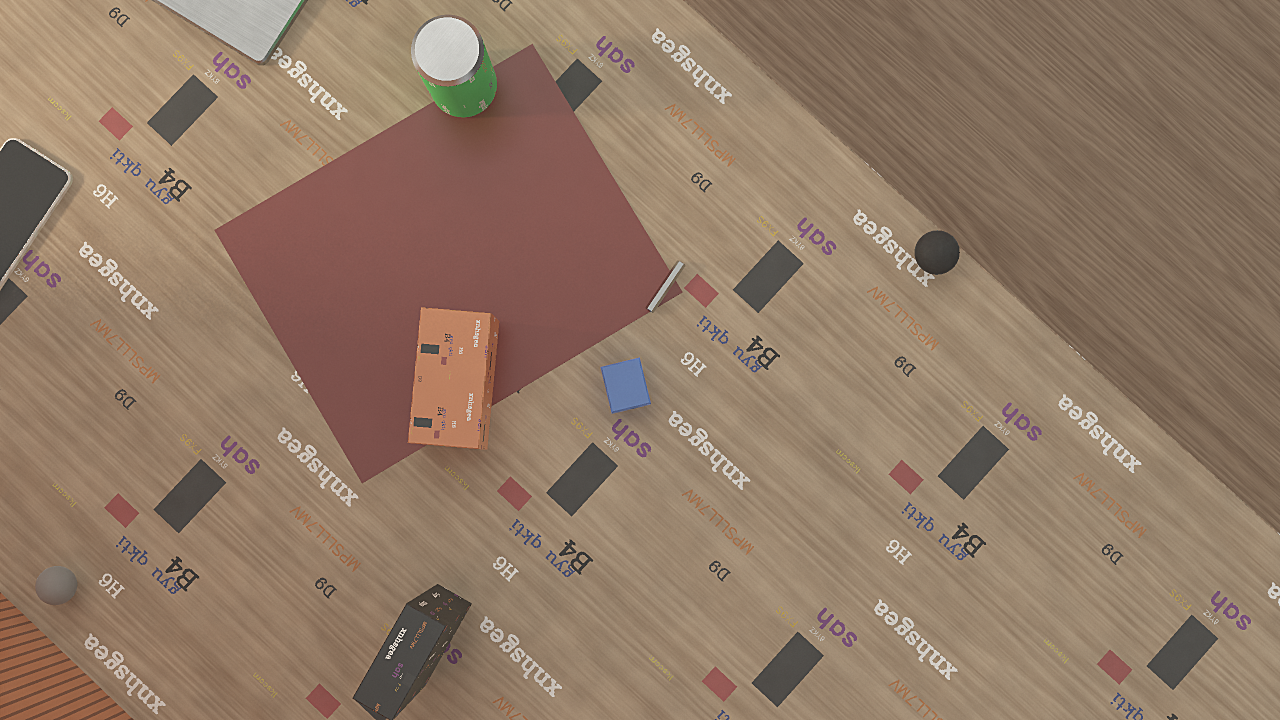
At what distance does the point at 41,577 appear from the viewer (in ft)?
4.256

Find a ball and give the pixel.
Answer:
[937, 252]

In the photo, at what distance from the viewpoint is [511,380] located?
52.86 inches

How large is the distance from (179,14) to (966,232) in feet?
3.886

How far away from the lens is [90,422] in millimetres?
1340

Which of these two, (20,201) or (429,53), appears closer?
(429,53)

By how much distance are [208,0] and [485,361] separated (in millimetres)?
461

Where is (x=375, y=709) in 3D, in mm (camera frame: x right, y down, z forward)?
(-219, 289, 1143)

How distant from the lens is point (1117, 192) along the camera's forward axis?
2068 mm

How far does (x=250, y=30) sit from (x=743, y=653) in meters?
0.774

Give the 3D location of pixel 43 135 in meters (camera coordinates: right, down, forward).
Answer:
(-0.587, -0.221, 1.360)

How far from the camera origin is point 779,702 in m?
1.322

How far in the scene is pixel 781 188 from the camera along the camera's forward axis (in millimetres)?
1358

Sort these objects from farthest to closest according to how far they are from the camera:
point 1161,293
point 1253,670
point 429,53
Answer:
point 1161,293, point 1253,670, point 429,53

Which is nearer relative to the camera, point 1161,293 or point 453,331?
point 453,331

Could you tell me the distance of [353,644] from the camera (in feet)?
4.348

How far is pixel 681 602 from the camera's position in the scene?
1329 millimetres

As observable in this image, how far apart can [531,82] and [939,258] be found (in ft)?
1.420
